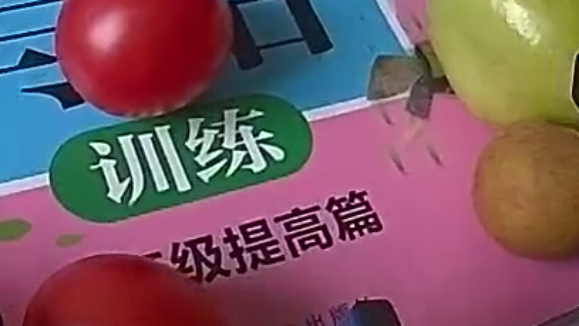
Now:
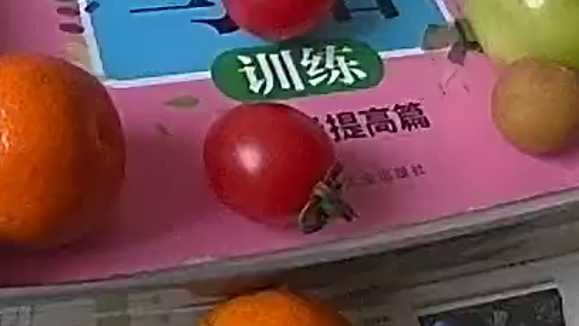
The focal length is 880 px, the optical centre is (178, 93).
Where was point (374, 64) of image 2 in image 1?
[297, 134]
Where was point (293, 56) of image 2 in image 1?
[174, 134]
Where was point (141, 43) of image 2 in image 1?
out of view
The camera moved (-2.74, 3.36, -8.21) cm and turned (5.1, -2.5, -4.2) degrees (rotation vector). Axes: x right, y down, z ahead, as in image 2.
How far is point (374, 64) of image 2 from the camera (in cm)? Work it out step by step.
Same point in image 1: (297, 134)
Lens distortion: small
With the camera's turn undone = (297, 134) rotated by (-5.1, 2.5, 4.2) degrees = (331, 224)
Parallax in y = 224 − 64 = 160 px
Pixels from centre = 224 − 93 = 131 px
Depth = (focal length × move down − pixels from centre × move ahead) / parallax = (880 × 3.36 − 131 × (-8.21)) / 160 = (2956.8 − (-1075.51)) / 160 = 4032.31 / 160 = 25.2 cm
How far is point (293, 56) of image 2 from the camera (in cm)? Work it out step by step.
Same point in image 1: (174, 134)
Lens distortion: small
With the camera's turn undone = (174, 134) rotated by (-5.1, 2.5, 4.2) degrees = (207, 214)
Parallax in y = 214 − 56 = 158 px
Pixels from centre = 214 − 93 = 121 px
Depth = (focal length × move down − pixels from centre × move ahead) / parallax = (880 × 3.36 − 121 × (-8.21)) / 158 = (2956.8 − (-993.41)) / 158 = 3950.21 / 158 = 25.0 cm
